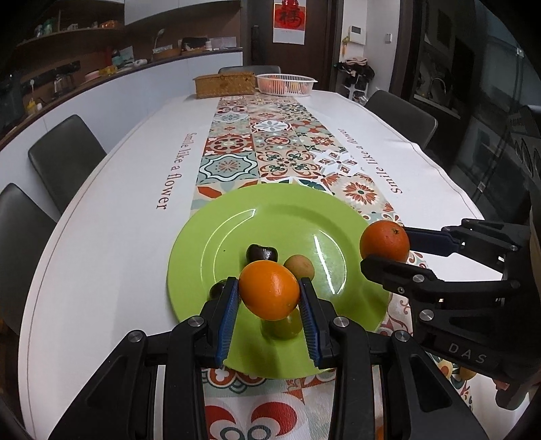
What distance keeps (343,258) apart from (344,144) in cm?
31.1

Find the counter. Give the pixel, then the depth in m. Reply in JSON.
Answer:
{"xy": [112, 237], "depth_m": 0.227}

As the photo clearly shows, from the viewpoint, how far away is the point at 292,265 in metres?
0.176

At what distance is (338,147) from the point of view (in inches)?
15.71

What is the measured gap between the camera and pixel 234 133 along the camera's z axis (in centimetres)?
42.9

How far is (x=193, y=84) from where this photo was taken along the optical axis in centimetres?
136.7

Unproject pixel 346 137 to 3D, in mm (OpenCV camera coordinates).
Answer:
(189, -222, 441)

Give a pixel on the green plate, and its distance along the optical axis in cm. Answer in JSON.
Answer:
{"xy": [271, 220], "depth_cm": 24.1}

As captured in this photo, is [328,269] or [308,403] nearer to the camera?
[308,403]

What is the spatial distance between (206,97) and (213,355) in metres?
0.920

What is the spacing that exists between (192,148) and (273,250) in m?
0.312

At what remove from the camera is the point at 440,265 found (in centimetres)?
20.5

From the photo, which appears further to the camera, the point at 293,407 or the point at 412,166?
the point at 412,166

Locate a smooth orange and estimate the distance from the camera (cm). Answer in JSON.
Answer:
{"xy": [269, 290], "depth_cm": 10.3}

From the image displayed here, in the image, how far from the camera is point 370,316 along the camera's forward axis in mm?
152

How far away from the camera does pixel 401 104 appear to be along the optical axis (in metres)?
0.532

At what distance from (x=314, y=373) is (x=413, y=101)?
215.4 centimetres

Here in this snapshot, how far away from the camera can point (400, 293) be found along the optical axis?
0.097m

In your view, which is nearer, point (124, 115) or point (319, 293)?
point (319, 293)

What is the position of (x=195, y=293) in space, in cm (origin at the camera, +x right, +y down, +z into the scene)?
(-6.3, 5.6, 16.9)
